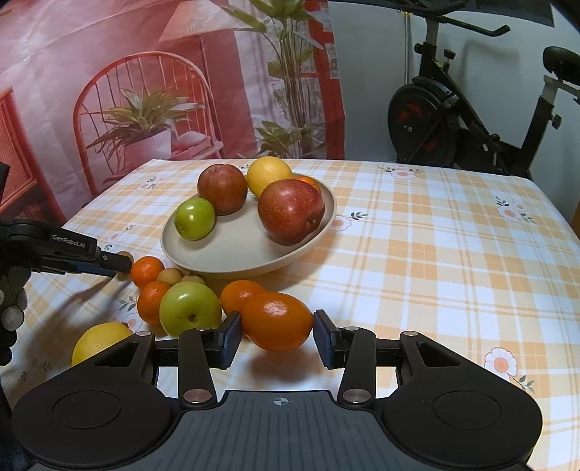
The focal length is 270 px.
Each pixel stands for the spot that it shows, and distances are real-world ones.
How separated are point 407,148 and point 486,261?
122.3 centimetres

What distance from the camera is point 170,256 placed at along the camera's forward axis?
25.7 centimetres

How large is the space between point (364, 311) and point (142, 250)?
0.271 meters

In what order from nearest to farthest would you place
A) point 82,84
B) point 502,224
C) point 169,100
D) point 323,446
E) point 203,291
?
point 323,446 → point 203,291 → point 502,224 → point 82,84 → point 169,100

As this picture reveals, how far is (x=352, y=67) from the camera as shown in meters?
1.095

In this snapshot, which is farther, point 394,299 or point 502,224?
point 502,224

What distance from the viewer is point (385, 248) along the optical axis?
0.247 m

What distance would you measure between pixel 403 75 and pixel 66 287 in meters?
1.714

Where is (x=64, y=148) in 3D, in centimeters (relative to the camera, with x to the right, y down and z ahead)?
(-57.1, -28.0, 51.1)

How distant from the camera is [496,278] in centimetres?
18.8

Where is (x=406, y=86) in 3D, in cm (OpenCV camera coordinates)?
(61.3, -80.0, 100.6)

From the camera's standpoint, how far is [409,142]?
1167 millimetres

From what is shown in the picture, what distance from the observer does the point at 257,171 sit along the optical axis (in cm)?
31.3

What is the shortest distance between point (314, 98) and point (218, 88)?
0.349 metres

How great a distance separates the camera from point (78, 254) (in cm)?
18.2

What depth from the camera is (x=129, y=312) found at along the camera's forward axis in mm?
235

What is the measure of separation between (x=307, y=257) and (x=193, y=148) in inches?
25.04

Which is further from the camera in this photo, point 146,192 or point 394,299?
point 146,192

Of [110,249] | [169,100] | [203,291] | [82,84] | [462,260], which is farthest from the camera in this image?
[169,100]

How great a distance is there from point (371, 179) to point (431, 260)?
178 millimetres

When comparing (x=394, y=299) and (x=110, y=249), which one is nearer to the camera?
(x=394, y=299)

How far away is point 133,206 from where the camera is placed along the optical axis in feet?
1.399

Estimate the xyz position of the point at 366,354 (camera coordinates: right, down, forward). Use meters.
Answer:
(0.028, 0.032, 0.077)
